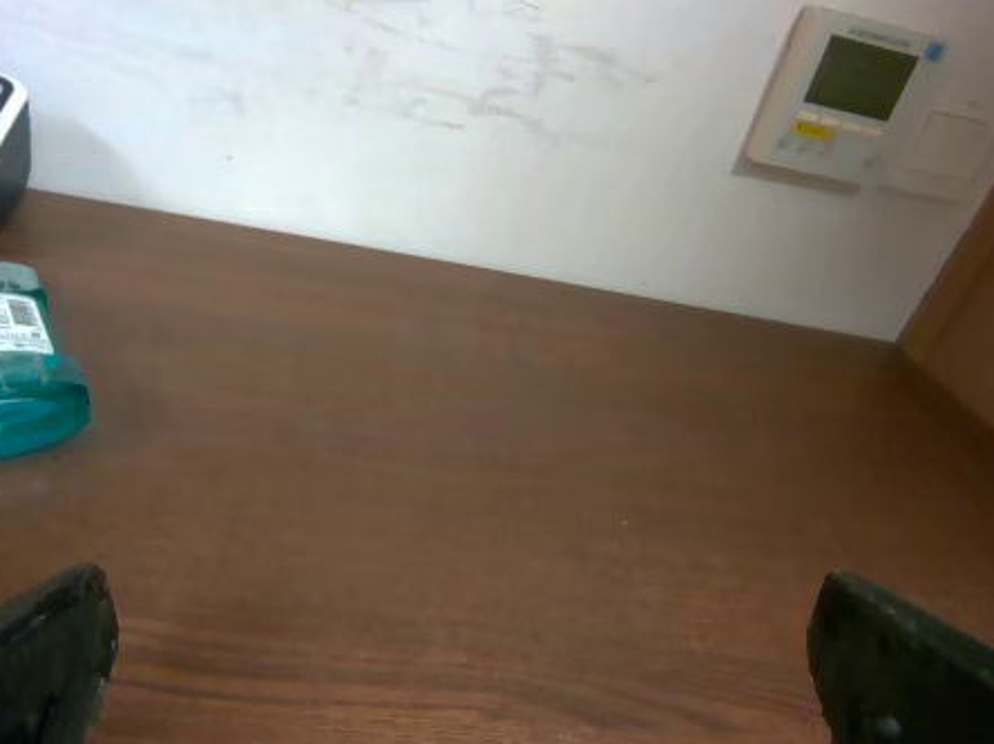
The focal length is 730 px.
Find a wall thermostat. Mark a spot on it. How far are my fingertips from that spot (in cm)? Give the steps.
Where the fingertips would meet: pixel (458, 605), depth ≈ 9.5 cm
Wall thermostat: pixel (852, 128), depth ≈ 62.0 cm
Ahead = object depth - fingertip depth = 62.0 - 9.5 = 52.5 cm
Right of the fingertips ≈ 33.7 cm
Down from the fingertips ≈ -21.6 cm
Total distance = sqrt(ahead^2 + right^2 + down^2) = sqrt(52.5^2 + 33.7^2 + (-21.6)^2) = 66.0 cm
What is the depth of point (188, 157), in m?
0.58
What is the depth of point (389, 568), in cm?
32.2
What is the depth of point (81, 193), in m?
0.59
